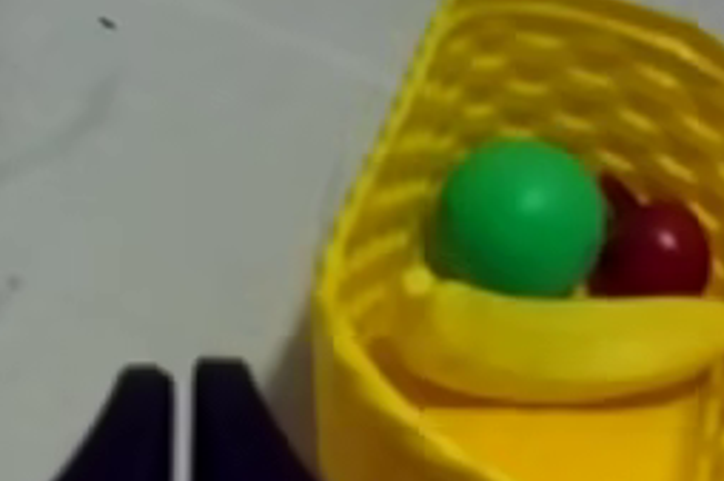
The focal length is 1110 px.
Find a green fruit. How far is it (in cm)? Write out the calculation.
Pixel: (511, 217)
Edges: (442, 191), (602, 244)
Apparent span = √((602 - 442)² + (244 - 191)²) = 169 px
True span ≈ 6.4 cm
Depth = focal length · true span / apparent span = 1110 · 6.4 / 169 = 42.0 cm
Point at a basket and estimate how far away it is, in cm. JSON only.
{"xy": [580, 7], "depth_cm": 40.5}
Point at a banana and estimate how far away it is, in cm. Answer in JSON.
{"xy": [565, 345], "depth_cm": 38.0}
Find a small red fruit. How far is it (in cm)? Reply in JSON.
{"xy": [654, 249], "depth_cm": 41.2}
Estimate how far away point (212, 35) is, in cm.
51.0
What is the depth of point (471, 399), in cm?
39.5
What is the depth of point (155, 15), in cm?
51.3
